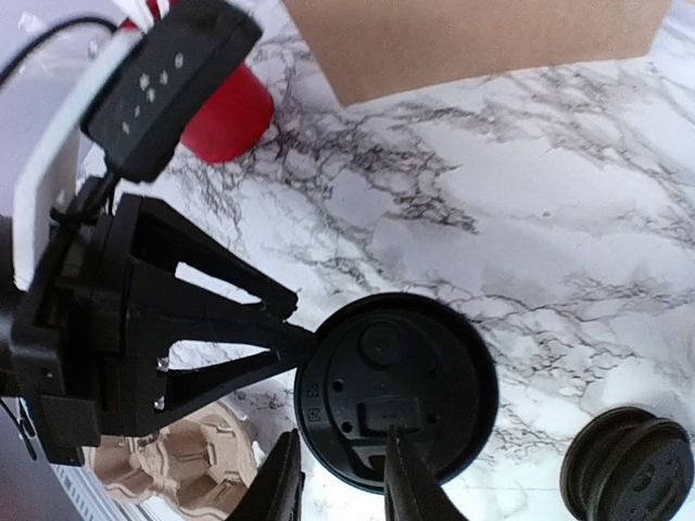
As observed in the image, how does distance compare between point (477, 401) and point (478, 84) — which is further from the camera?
point (478, 84)

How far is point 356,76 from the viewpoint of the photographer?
0.967ft

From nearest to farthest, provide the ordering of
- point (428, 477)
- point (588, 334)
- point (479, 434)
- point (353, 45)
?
point (428, 477)
point (479, 434)
point (588, 334)
point (353, 45)

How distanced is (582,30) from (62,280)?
369mm

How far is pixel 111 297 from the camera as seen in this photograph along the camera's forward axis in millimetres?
85

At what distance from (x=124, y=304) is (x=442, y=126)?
0.919ft

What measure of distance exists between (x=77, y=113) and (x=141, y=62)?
0.79 inches

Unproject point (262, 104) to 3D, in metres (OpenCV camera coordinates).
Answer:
(-0.075, -0.150, 0.345)

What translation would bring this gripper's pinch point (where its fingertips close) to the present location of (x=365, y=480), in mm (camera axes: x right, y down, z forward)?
(10, 37, 38)

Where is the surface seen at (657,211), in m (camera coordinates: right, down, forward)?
(0.247, -0.036, 0.216)

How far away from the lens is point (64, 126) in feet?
0.24

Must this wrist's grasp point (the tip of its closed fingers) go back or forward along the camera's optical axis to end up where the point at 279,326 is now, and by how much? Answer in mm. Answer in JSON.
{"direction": "forward", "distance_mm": 40}

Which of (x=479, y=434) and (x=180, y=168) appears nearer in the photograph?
(x=479, y=434)

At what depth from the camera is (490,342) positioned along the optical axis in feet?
0.78

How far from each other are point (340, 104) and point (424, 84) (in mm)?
80

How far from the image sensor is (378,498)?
0.23 meters

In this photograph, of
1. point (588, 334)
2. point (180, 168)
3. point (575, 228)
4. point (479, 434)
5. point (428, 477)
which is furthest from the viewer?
point (180, 168)

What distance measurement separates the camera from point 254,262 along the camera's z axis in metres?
0.32

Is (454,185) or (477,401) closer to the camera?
(477,401)

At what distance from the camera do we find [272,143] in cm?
35.0

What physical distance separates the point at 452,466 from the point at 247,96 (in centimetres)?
33.1

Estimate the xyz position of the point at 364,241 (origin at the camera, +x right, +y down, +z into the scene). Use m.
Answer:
(0.020, -0.012, 0.290)

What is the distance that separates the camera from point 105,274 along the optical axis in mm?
90

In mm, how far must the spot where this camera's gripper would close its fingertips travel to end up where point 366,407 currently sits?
46

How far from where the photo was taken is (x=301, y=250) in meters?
0.31

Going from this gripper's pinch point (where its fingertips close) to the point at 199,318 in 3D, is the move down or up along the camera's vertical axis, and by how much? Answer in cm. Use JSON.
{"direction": "up", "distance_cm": 3.4}

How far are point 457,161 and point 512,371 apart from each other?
0.17 m
